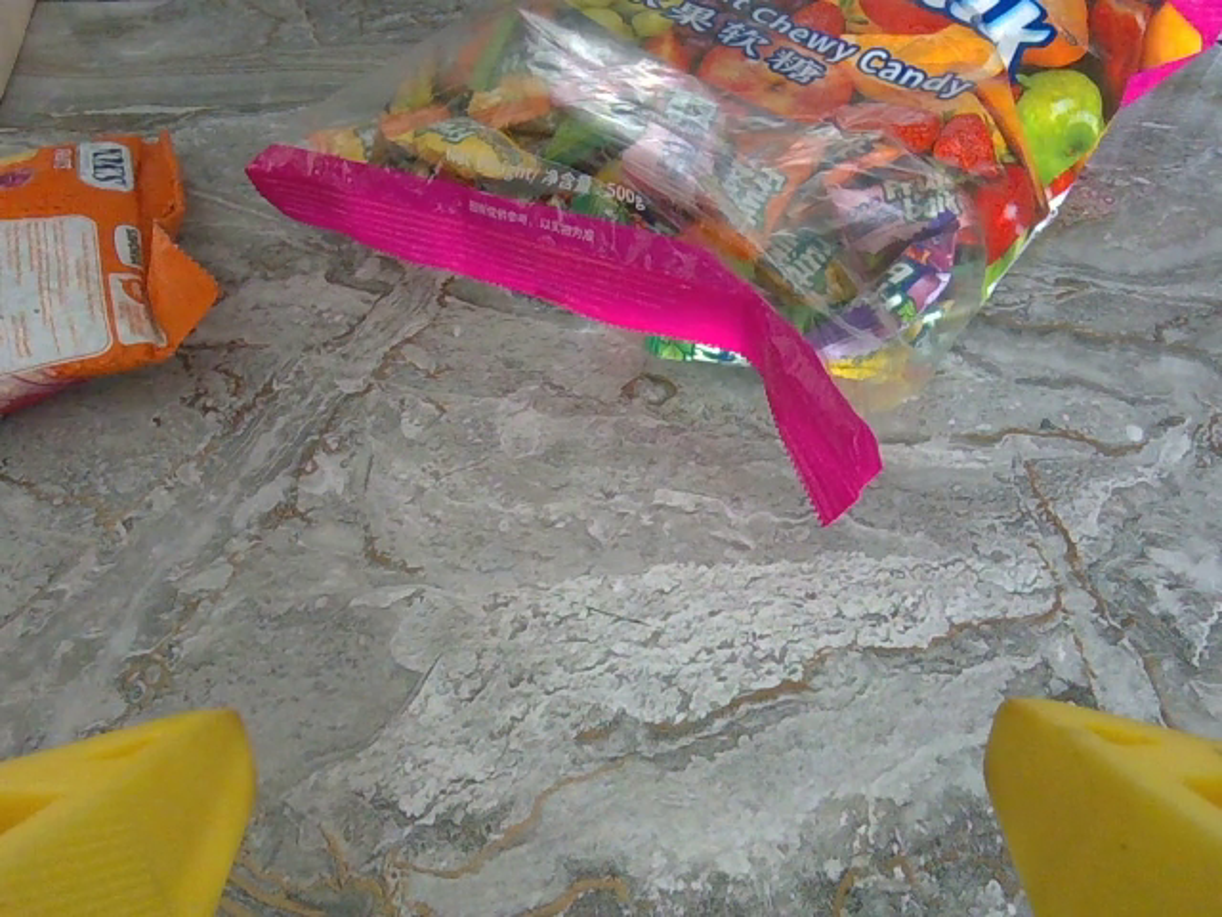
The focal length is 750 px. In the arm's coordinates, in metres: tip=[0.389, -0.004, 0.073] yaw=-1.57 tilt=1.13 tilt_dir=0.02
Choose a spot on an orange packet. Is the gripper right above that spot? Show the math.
Orange packet: pixel (104, 297)
Going straight down, the gripper lands at: (633, 845)
Error right in the image: about -0.139 m
Error up in the image: about 0.130 m
Image right, in the arm's axes = (cos(yaw), sin(yaw)) = (cos(-1.57), sin(-1.57)) = (0.001, -1.000)
Image up, in the arm's axes = (-sin(yaw), cos(yaw)) = (1.000, 0.001)
Move = error right * image right + error up * image up = -0.139 * (0.001, -1.000) + 0.130 * (1.000, 0.001) = (0.130, 0.139) m
Target = tip + move = (0.389, -0.004) + (0.130, 0.139) = (0.519, 0.135) m
Distance to move = sqrt(0.130^2 + 0.139^2) = 0.190 m
Lined up (within 0.02 m)? 0.190 >= 0.02, so no
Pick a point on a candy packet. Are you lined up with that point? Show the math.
Candy packet: pixel (791, 186)
Going straight down, the gripper lands at: (633, 845)
Error right in the image: about 0.046 m
Error up in the image: about 0.144 m
Image right, in the arm's axes = (cos(yaw), sin(yaw)) = (cos(-1.57), sin(-1.57)) = (0.001, -1.000)
Image up, in the arm's axes = (-sin(yaw), cos(yaw)) = (1.000, 0.001)
Move = error right * image right + error up * image up = 0.046 * (0.001, -1.000) + 0.144 * (1.000, 0.001) = (0.144, -0.046) m
Target = tip + move = (0.389, -0.004) + (0.144, -0.046) = (0.533, -0.050) m
Distance to move = sqrt(0.144^2 + (-0.046)^2) = 0.151 m
Lined up (within 0.02 m)? 0.151 >= 0.02, so no
